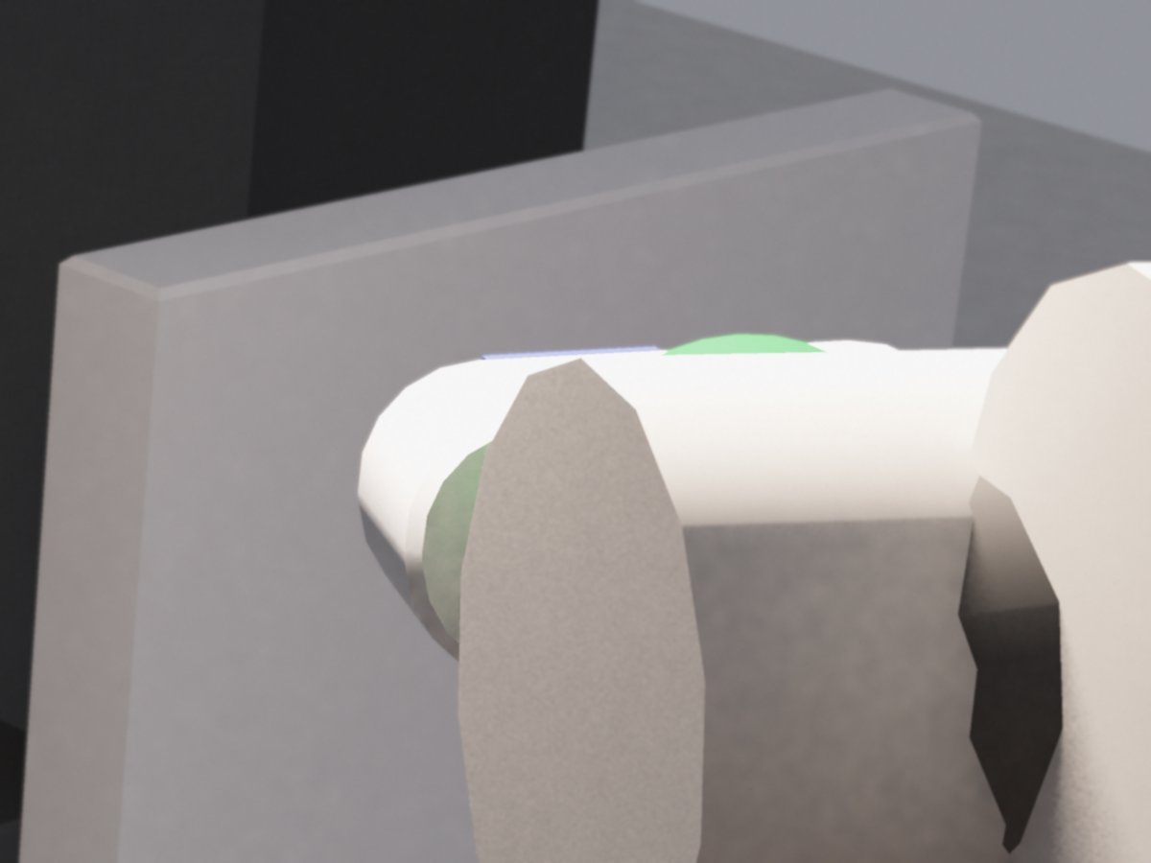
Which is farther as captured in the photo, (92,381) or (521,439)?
(92,381)

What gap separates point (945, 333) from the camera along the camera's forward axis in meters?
2.336

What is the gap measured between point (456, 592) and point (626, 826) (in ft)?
0.484

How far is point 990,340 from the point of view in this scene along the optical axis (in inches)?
192.78

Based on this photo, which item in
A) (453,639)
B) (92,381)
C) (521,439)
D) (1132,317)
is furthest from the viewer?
(92,381)

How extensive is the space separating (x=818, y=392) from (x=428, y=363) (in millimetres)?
1385

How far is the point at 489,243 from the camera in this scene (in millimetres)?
2033

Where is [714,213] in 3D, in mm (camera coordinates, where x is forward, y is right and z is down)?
(2155, 65, -103)

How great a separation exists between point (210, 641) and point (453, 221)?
0.717ft

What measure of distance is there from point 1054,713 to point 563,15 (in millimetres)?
2861

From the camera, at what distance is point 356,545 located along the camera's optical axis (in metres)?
2.022

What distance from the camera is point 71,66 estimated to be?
226.4 cm

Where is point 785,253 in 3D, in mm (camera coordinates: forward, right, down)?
(2208, 101, -86)

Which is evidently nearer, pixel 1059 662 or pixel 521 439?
pixel 1059 662

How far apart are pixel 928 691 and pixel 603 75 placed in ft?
17.196

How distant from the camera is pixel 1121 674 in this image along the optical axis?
0.598 m

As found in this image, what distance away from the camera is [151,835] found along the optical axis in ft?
6.466

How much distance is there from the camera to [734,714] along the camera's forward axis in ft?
2.000

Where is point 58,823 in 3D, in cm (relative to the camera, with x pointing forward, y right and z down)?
(198.0, -22.5, 17.0)

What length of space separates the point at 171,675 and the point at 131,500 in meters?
0.086

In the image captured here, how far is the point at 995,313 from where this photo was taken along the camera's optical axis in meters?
4.998

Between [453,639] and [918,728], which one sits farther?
[453,639]

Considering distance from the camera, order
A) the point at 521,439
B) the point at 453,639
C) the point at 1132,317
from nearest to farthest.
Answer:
the point at 1132,317
the point at 521,439
the point at 453,639
